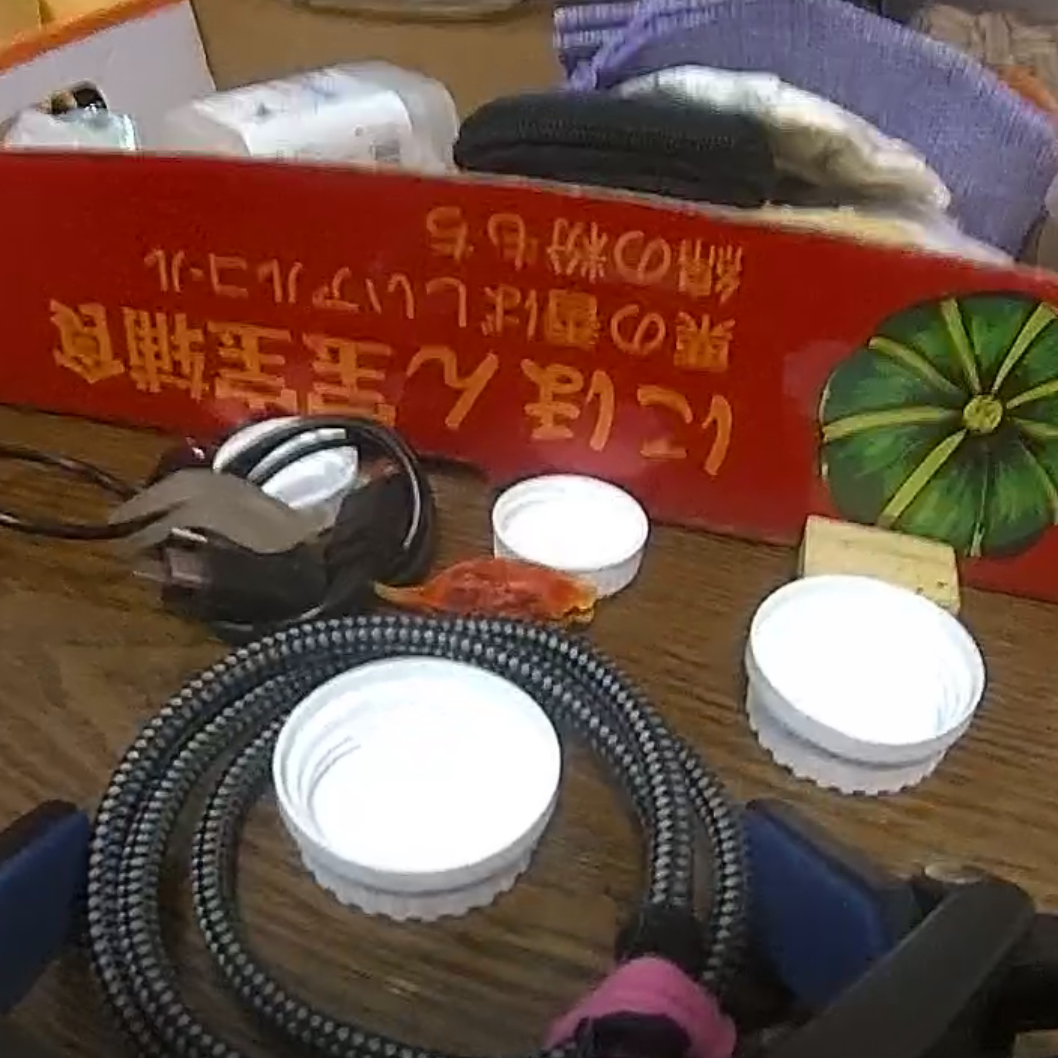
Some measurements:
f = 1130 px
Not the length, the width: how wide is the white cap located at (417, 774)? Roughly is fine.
40 millimetres.
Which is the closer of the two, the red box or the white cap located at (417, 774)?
The white cap.
